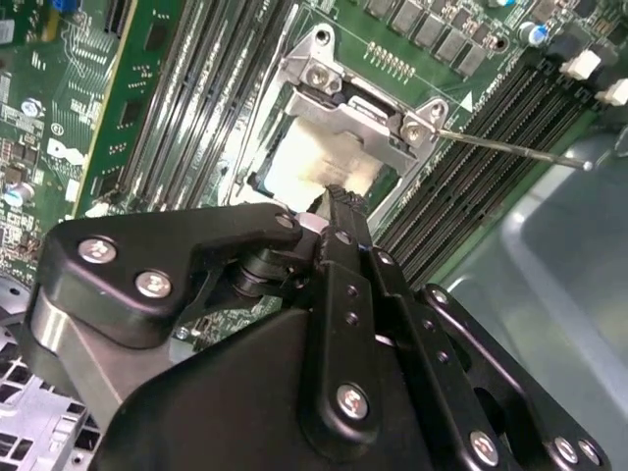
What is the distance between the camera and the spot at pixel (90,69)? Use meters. 0.154m
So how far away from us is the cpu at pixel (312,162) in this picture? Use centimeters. 16.8cm
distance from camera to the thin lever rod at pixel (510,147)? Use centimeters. 16.5cm
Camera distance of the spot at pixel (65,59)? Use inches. 6.0in
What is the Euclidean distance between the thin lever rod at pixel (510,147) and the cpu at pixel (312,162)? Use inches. 3.3in
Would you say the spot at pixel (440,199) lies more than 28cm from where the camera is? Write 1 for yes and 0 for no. 0
